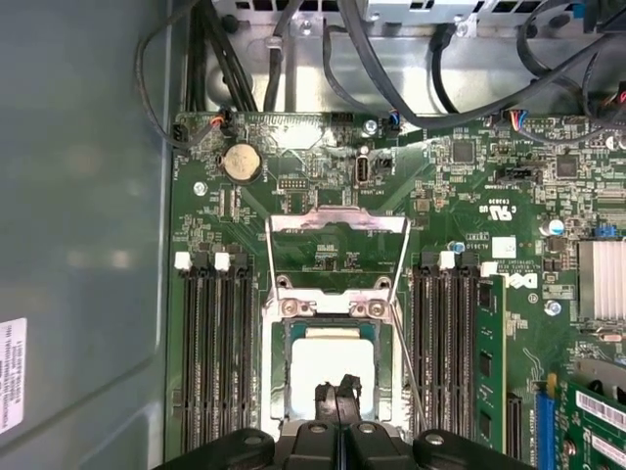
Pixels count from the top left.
distance the surface at (161,408) to the surface at (20,253) = 13.4 cm
the surface at (161,408) depth beyond the surface at (20,253) = 10.0 cm
the surface at (275,344) z distance from camera = 21.1 cm
est. distance the surface at (375,41) to the surface at (275,344) = 18.9 cm
depth reading for the surface at (536,369) = 21.2 cm
the surface at (601,175) camera depth = 21.6 cm
measured depth of the surface at (375,41) = 23.5 cm
